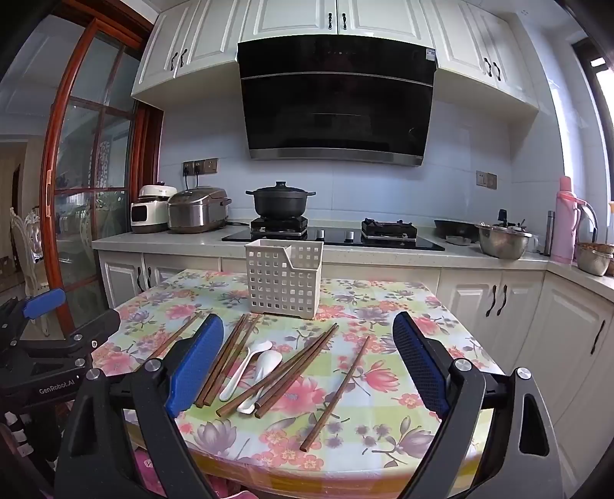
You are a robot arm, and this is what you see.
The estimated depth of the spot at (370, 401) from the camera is 0.25m.
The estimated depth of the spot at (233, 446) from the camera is 0.18m.
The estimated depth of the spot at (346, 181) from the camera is 1.23m.
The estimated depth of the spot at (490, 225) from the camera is 0.68m.
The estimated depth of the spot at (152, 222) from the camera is 1.02m.
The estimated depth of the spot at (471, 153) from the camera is 1.10m.
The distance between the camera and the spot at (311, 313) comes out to 0.47m.
